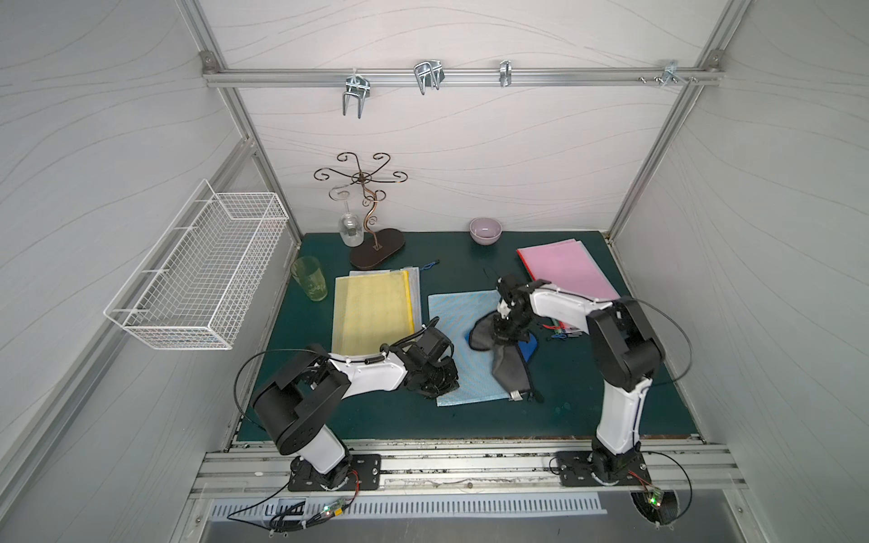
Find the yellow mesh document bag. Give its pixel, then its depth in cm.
(371, 312), 102.3 cm
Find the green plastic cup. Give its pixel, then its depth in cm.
(310, 277), 96.6 cm
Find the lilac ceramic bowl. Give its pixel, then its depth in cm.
(483, 231), 121.4 cm
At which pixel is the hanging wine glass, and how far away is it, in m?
(352, 232), 0.953 m
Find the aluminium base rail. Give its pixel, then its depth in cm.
(421, 467), 76.3 cm
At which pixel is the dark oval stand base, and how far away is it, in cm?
(376, 249), 118.2 cm
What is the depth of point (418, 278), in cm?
110.9
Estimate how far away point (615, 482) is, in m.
0.729
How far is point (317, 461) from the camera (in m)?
0.587
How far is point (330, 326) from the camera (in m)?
0.994
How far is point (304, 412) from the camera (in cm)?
44.7
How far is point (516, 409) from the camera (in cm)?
84.2
